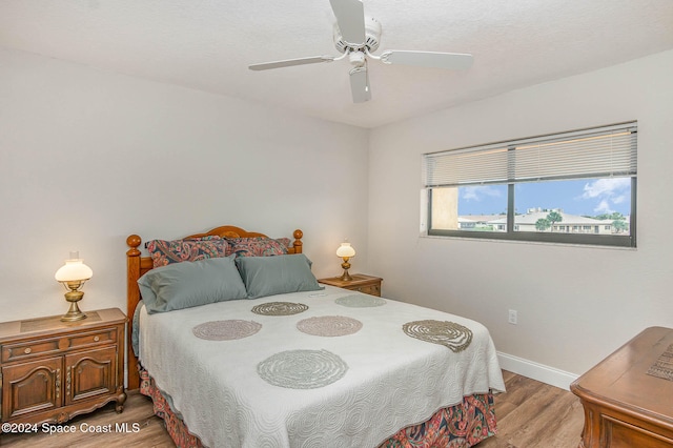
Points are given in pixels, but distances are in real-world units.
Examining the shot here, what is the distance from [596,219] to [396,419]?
2.25 meters

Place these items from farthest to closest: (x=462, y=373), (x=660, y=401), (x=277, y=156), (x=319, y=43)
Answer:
(x=277, y=156), (x=319, y=43), (x=462, y=373), (x=660, y=401)

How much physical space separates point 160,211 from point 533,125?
3.14 meters

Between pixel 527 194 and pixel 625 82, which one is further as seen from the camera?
pixel 527 194

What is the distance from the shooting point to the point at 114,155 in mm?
2732

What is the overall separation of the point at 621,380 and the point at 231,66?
2.73 meters

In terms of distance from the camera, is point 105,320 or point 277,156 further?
point 277,156

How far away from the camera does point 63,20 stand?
6.52 feet

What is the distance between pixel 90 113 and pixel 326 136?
2195 millimetres

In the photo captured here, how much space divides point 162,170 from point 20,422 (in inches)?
73.0

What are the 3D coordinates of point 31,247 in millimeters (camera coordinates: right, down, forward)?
(-2064, 160, 2428)

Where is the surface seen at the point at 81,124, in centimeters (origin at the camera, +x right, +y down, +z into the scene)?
(-185, -72, 260)

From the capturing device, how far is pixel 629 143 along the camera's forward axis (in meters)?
2.54

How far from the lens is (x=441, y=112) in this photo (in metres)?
3.61

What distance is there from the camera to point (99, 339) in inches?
92.7

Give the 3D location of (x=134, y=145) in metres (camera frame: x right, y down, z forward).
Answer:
(-1.59, -0.61, 2.82)

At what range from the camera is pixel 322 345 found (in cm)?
178

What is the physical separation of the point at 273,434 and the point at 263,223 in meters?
2.52

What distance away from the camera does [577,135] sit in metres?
2.74

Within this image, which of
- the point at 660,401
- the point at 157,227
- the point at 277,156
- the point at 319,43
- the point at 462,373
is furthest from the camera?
the point at 277,156

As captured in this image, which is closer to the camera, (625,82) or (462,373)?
(462,373)

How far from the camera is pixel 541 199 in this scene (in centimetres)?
302

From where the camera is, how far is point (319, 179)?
3.98 meters
